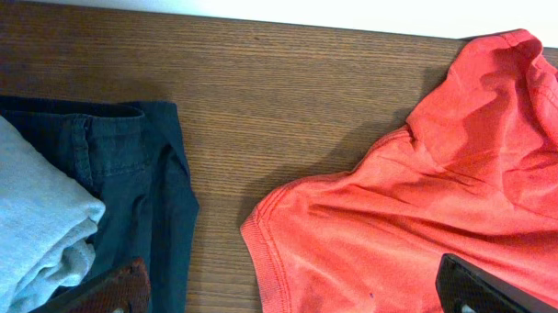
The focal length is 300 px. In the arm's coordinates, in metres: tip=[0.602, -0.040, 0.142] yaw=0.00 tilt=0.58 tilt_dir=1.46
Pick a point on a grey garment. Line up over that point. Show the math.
Grey garment: pixel (51, 212)
Spot straight below the gripper: (281, 230)
Error right in the image: about -0.123 m
Error up in the image: about 0.015 m
Image right, in the arm's axes = (cos(yaw), sin(yaw)) = (cos(0.00), sin(0.00)) = (1.000, 0.000)
Image up, in the arm's axes = (-sin(yaw), cos(yaw)) = (0.000, 1.000)
Move = error right * image right + error up * image up = -0.123 * (1.000, 0.000) + 0.015 * (0.000, 1.000) = (-0.123, 0.015) m
New position = tip + move = (0.602, -0.040) + (-0.123, 0.015) = (0.479, -0.025) m
Length of the move = sqrt((-0.123)^2 + 0.015^2) = 0.124 m
Lined up before the move (within 0.02 m)? 0.124 >= 0.02, so no
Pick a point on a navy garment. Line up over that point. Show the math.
Navy garment: pixel (113, 143)
Spot straight below the gripper: (281, 230)
Error right in the image: about -0.108 m
Error up in the image: about 0.058 m
Image right, in the arm's axes = (cos(yaw), sin(yaw)) = (cos(0.00), sin(0.00)) = (1.000, 0.000)
Image up, in the arm's axes = (-sin(yaw), cos(yaw)) = (0.000, 1.000)
Move = error right * image right + error up * image up = -0.108 * (1.000, 0.000) + 0.058 * (0.000, 1.000) = (-0.108, 0.058) m
New position = tip + move = (0.602, -0.040) + (-0.108, 0.058) = (0.494, 0.018) m
Length of the move = sqrt((-0.108)^2 + 0.058^2) = 0.123 m
Lined up before the move (within 0.02 m)? 0.123 >= 0.02, so no
